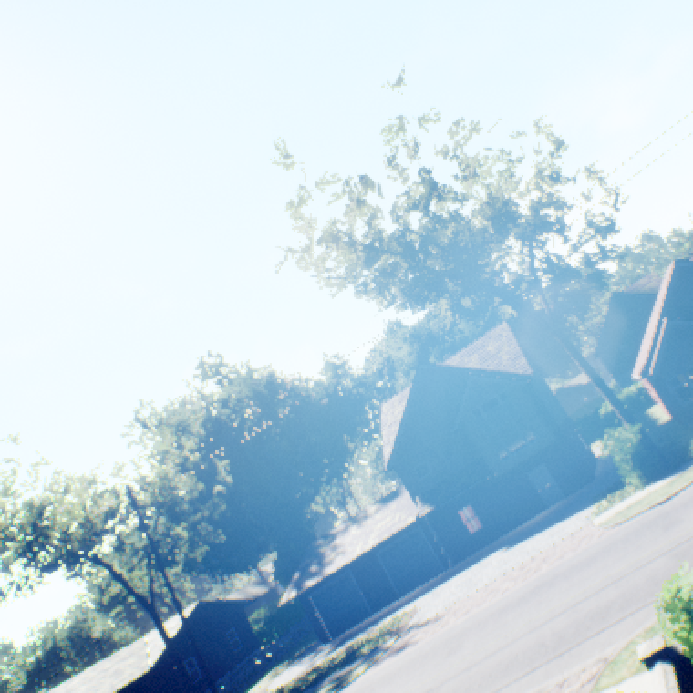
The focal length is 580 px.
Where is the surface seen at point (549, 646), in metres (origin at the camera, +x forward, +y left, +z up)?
(14.59, -5.06, -7.28)

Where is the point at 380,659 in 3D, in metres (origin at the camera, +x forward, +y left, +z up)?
(25.11, -1.57, -12.54)

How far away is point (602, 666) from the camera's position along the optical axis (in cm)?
1162

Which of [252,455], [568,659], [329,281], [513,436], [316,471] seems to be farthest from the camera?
[316,471]

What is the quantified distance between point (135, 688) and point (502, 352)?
34344mm

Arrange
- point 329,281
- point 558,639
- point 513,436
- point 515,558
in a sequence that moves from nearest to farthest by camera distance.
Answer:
1. point 558,639
2. point 515,558
3. point 329,281
4. point 513,436

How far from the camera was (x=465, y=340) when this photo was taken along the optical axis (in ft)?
237

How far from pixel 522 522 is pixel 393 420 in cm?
1109

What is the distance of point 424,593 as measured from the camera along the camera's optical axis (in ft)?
110

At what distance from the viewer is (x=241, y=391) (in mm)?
69343

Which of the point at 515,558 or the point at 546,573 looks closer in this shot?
the point at 546,573

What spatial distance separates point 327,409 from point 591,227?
151 feet

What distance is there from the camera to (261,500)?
64.9m

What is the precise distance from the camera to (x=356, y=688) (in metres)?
23.2

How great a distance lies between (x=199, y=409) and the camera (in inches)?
2631

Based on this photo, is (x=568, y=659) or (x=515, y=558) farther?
(x=515, y=558)

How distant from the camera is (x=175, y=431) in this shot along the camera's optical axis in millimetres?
62972

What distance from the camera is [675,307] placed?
31.4 metres

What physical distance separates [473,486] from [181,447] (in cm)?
3653

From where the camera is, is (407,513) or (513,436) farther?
(513,436)

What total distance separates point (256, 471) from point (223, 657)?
20.3m

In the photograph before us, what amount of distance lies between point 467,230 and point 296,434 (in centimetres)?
4656

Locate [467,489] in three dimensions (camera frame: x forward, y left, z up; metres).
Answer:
(34.58, -7.29, -8.25)
